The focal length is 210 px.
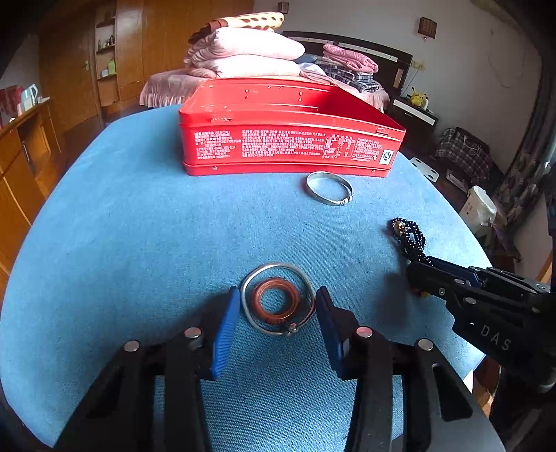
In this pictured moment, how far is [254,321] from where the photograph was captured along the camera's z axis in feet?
0.38

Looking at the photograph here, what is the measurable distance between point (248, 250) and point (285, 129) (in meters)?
0.12

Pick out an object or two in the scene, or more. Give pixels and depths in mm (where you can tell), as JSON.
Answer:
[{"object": "red tin", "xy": [292, 145], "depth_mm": 194}, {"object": "reddish-brown ring", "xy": [276, 302]}]

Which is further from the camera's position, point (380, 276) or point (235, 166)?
point (235, 166)

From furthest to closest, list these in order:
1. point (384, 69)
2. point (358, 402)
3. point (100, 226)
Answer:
point (384, 69)
point (100, 226)
point (358, 402)

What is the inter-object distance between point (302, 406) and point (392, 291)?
0.10 m

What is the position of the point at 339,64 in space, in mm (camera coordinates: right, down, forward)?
(511, -1443, 1295)

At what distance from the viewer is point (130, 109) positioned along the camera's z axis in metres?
2.15

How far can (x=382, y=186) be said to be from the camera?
0.23 metres

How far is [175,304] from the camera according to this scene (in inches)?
4.61

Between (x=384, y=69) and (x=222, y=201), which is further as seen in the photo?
(x=384, y=69)

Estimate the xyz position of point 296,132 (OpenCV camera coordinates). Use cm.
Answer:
(1.7, -9.8, 18.3)

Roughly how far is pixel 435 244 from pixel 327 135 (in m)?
0.16

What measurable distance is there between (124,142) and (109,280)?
0.860 ft

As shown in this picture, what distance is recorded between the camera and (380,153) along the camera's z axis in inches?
8.35

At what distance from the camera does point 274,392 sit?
0.300ft

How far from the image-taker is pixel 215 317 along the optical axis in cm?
8.4

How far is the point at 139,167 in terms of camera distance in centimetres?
20.8
